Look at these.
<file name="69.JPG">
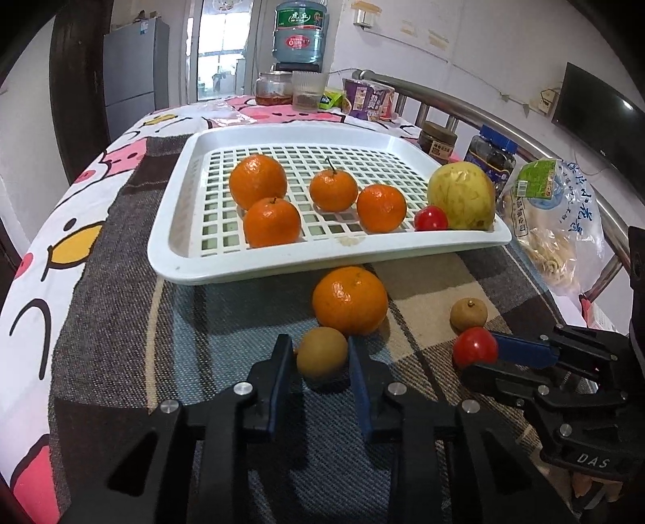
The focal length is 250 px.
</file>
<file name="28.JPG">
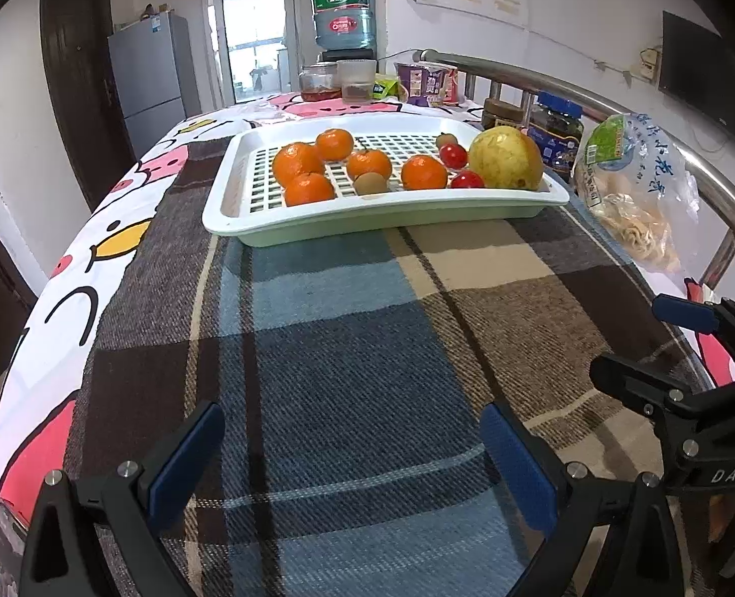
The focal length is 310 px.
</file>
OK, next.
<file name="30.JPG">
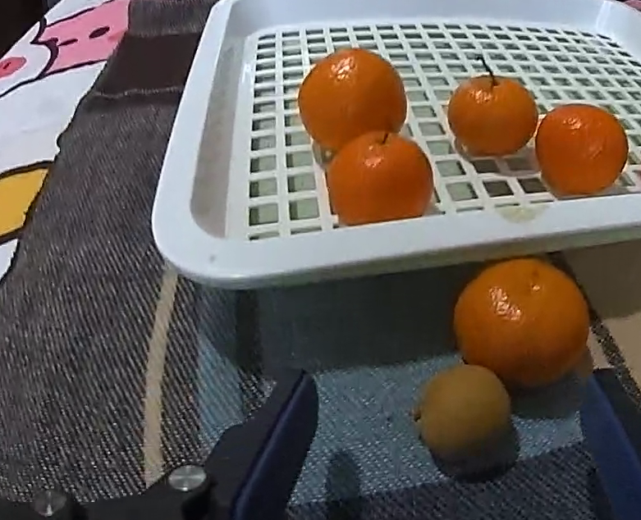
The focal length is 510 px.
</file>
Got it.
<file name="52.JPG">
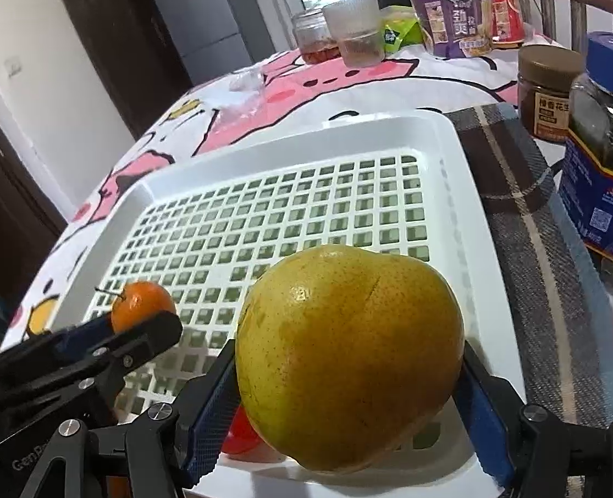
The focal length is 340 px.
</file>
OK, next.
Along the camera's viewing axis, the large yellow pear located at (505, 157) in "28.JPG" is 22 centimeters out.
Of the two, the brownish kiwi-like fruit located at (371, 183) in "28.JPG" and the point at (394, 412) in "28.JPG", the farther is the brownish kiwi-like fruit located at (371, 183) in "28.JPG".
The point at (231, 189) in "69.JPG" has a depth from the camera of 16 centimeters.
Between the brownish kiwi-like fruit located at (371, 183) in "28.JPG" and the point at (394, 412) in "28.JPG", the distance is 17 centimeters.
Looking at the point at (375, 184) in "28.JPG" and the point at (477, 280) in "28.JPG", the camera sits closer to the point at (477, 280) in "28.JPG".
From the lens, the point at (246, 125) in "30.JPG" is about 23 centimeters away.
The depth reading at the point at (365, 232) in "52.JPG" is 20 centimeters.
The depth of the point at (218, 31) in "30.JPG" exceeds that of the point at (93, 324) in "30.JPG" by 9 centimeters.
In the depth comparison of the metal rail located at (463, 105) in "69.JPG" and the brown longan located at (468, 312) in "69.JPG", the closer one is the brown longan.
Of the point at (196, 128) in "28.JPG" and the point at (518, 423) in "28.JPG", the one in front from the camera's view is the point at (518, 423) in "28.JPG".
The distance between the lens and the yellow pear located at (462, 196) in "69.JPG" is 18 centimeters.
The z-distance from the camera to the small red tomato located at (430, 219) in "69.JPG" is 18 centimeters.
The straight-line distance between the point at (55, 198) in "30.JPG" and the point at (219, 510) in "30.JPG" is 20 centimeters.
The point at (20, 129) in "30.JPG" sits 28 centimeters from the camera.
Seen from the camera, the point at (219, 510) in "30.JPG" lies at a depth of 8 centimeters.
